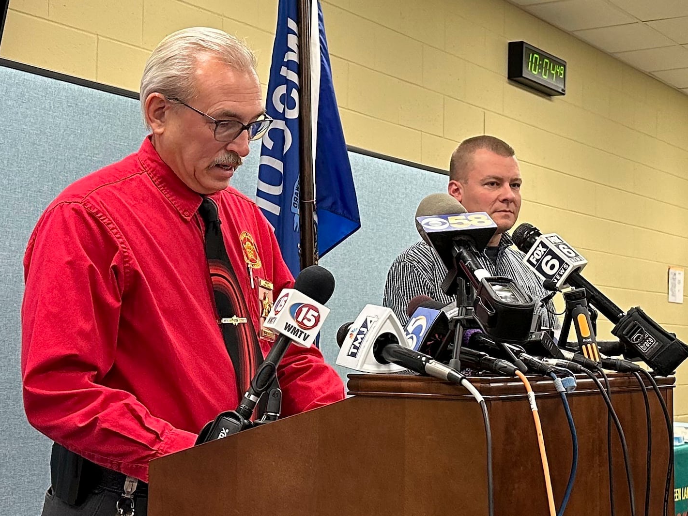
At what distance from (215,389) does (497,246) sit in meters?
1.18

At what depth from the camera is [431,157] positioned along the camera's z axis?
411 centimetres

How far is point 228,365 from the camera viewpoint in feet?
4.80

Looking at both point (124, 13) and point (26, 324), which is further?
point (124, 13)

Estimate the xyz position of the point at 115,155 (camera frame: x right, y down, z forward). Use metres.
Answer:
(-0.63, -0.29, 2.57)

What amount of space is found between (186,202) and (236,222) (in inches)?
6.1

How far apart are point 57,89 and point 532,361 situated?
178 cm

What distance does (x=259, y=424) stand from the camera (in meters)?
1.09

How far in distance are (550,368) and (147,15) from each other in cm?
223

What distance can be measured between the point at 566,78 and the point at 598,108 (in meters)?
0.44

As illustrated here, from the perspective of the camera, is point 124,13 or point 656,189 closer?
point 124,13

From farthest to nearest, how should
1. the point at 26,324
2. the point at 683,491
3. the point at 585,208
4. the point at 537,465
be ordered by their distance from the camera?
the point at 585,208 → the point at 683,491 → the point at 26,324 → the point at 537,465

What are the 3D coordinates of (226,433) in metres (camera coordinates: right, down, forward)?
(-0.14, 0.21, 1.08)

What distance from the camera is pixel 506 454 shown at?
921 mm

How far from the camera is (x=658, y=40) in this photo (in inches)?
205

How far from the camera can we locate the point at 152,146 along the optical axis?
1.59 metres

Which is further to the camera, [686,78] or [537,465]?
[686,78]

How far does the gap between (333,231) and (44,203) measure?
84cm

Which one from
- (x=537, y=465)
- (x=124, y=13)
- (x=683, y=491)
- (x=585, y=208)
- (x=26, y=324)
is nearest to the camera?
(x=537, y=465)

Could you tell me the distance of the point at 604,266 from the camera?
5.40 metres

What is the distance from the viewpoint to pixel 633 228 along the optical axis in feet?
18.8

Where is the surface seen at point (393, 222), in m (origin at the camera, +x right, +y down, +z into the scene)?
(0.19, -0.14, 3.55)

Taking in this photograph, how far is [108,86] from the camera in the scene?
101 inches
